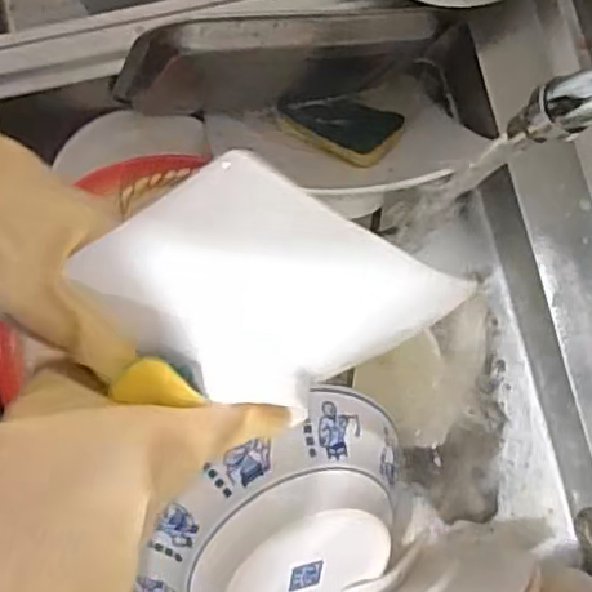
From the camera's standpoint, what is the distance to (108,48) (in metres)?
0.580

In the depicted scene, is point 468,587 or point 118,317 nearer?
point 118,317

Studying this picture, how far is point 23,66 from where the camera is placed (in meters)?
0.574

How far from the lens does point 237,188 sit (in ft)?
1.007

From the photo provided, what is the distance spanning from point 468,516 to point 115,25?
0.485m

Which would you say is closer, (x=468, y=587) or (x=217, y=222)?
(x=217, y=222)

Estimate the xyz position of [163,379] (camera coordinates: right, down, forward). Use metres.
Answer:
(-0.060, 0.037, 0.350)

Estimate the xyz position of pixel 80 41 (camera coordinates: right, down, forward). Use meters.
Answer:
(-0.164, -0.195, 0.576)

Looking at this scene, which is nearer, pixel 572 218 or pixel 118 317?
pixel 118 317

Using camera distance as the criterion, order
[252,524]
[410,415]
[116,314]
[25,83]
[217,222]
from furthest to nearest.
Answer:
[410,415]
[25,83]
[252,524]
[116,314]
[217,222]

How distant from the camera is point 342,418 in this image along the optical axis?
0.558 metres

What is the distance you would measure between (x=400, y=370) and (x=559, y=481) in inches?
6.12

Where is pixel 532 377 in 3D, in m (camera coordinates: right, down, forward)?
(0.199, 0.067, 0.646)

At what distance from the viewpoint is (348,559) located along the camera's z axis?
0.563 metres

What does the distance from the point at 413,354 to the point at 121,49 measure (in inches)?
13.66

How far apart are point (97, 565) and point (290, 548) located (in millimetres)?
263

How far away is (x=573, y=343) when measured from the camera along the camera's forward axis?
1.861ft

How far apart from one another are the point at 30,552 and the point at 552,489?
0.466 m

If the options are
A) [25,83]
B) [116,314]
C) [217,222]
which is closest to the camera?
[217,222]

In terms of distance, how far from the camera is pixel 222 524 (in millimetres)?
522

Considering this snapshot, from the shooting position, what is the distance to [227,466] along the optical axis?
522mm

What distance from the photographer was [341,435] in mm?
552

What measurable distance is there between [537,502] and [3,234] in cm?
48.1
